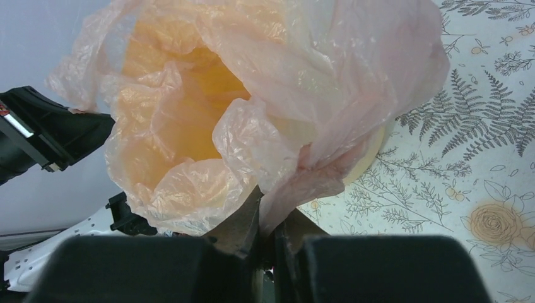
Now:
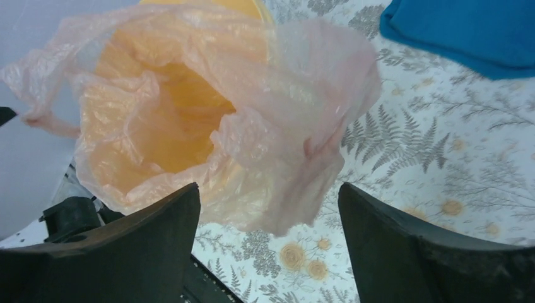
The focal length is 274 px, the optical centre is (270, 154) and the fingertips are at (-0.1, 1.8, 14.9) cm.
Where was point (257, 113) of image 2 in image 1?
[262, 104]
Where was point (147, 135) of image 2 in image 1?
[177, 129]
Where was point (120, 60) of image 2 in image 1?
[146, 54]
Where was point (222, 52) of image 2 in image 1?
[227, 29]
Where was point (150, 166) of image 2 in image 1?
[183, 160]
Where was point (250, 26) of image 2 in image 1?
out of view
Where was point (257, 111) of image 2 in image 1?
[263, 101]
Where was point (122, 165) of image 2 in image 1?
[155, 161]
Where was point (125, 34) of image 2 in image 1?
[145, 24]
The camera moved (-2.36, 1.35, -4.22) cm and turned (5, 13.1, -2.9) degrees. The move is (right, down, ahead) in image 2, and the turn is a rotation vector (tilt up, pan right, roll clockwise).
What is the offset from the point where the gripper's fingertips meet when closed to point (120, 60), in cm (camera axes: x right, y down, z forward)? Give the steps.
Same point in image 1: (146, 54)
Lens distortion: small
Corrected for the turn = (146, 54) rotated by (-5, -13.1, 2.9) degrees = (71, 60)
Parallax in x = 71 - 120 = -49 px
Pixels from centre = 71 - 270 = -199 px
Depth = (focal length * move right - pixels from centre * move ahead) / parallax = (274 * (-2.36) - (-199) * (-4.22)) / (-49) = (-646.64 - 839.78) / (-49) = -1486.42 / (-49) = 30.3 cm
Right of the camera: about -16.7 cm
Down from the camera: about -10.6 cm
From the fingertips = (right, down, depth) - fingertips = (-16.7, -10.6, 30.3) - (-0.1, 1.8, 14.9) = (-16.6, -12.4, 15.4) cm
Between the fingers? no
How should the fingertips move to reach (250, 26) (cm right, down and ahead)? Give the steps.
Same point in image 1: out of view, so can't triangulate
Depth by eye: about 21.7 cm
Right of the camera = (x - centre x) * depth / focal length = (250 - 270) * 21.7 / 274 = -1.6 cm
Down from the camera = (y - centre y) * depth / focal length = (26 - 154) * 21.7 / 274 = -10.1 cm
From the fingertips = (right, down, depth) - fingertips = (-1.6, -10.1, 21.7) - (-0.1, 1.8, 14.9) = (-1.5, -11.9, 6.8) cm
Between the fingers? no
